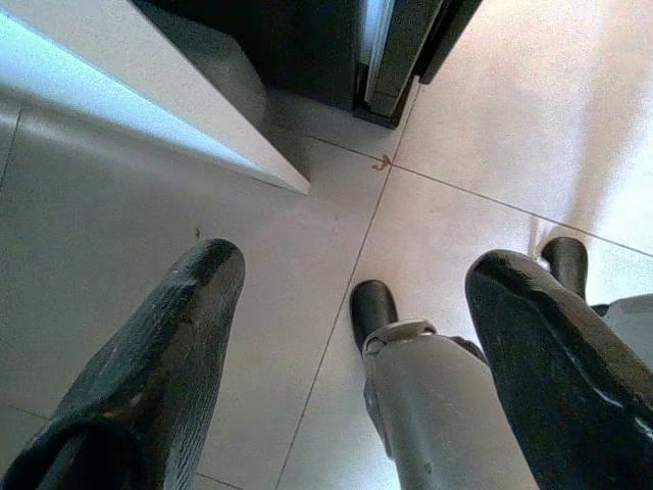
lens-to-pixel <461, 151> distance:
61.5 centimeters.
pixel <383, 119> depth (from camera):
60.2 centimeters.
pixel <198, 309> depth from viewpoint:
7.1 centimeters.
